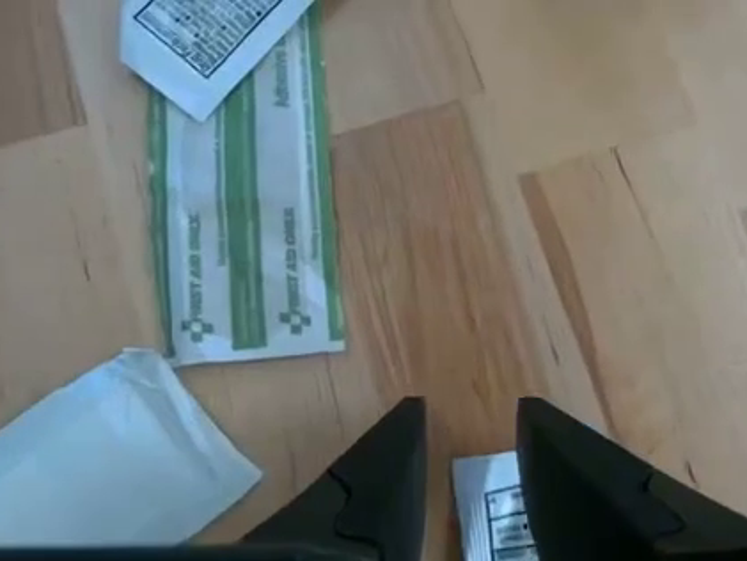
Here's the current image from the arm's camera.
- If the gripper moved sideways into the green-striped strip wrapper, which side of the gripper, right or left, would lead into the contact, as the camera sees it?
- left
- After mirroring the image horizontally, which of the two has the larger x coordinate, the plain white packet @ [41, 464] or the green-striped strip wrapper?
- the plain white packet
- Reading the image from right to left, which do you come to first, the printed white packet @ [492, 531] or the plain white packet @ [41, 464]?
- the printed white packet
